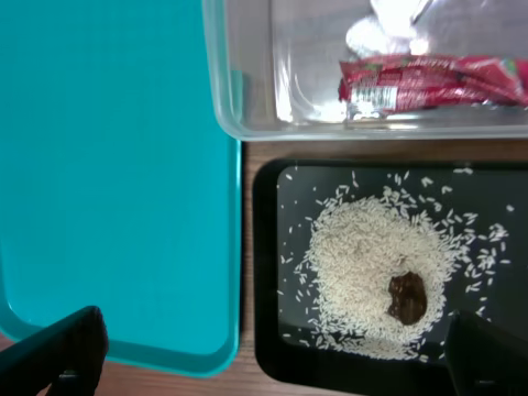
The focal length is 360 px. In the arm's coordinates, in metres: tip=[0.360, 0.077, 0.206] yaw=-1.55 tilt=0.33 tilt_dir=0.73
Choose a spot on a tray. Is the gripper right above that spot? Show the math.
Tray: pixel (92, 161)
Spot straight below the gripper: (330, 194)
Error right in the picture ≈ -0.232 m
Error up in the picture ≈ 0.022 m
Picture right, in the arm's axes = (cos(yaw), sin(yaw)) = (cos(-1.55), sin(-1.55)) = (0.021, -1.000)
Picture up, in the arm's axes = (-sin(yaw), cos(yaw)) = (1.000, 0.021)
Move = error right · picture right + error up · picture up = -0.232 · (0.021, -1.000) + 0.022 · (1.000, 0.021) = (0.017, 0.232) m
New position = tip + move = (0.360, 0.077) + (0.017, 0.232) = (0.377, 0.309) m
Distance to move = √(0.017² + 0.232²) = 0.233 m
Lined up (within 0.02 m)? 0.233 ≥ 0.02, so no
